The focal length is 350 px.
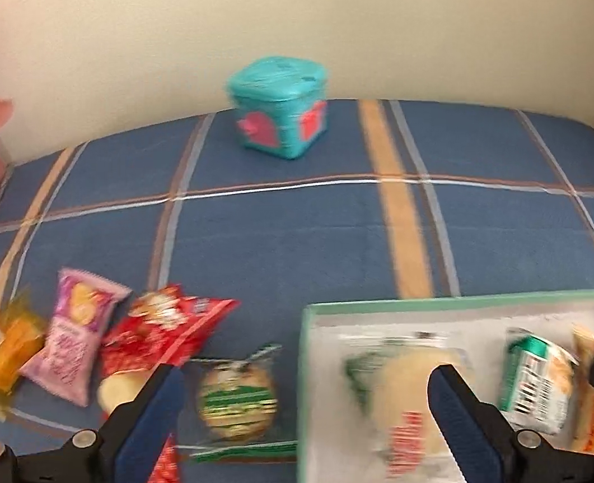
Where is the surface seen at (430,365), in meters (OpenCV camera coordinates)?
(0.062, 0.057, 0.144)

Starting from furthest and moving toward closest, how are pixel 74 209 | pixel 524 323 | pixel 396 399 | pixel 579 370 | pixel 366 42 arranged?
pixel 366 42, pixel 74 209, pixel 524 323, pixel 579 370, pixel 396 399

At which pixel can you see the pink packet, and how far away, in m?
[76,334], 0.218 m

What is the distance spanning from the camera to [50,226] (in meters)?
0.334

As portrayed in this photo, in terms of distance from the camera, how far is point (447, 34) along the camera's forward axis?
1.209 feet

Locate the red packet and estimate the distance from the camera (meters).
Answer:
[160, 337], 0.193 meters

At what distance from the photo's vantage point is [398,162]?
1.101ft

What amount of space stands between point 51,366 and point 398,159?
14.50 inches

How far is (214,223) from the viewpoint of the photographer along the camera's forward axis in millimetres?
305

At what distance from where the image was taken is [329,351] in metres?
0.227

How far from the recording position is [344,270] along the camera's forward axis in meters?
0.266

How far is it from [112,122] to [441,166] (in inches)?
18.20

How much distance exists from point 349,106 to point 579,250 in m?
0.321

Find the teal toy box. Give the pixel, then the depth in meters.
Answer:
[280, 107], 0.302 meters

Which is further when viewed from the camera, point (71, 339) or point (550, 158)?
point (550, 158)

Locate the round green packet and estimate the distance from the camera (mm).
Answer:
[238, 398], 197 mm

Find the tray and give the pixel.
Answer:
(468,303)

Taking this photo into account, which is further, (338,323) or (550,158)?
(550,158)

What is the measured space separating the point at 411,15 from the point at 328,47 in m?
0.119

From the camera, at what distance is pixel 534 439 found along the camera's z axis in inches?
2.35

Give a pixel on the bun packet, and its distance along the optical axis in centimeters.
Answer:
(409,395), 13.7 centimeters

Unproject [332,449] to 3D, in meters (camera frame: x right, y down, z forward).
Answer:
(0.022, 0.129, 0.187)

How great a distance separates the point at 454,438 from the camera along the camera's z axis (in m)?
0.080
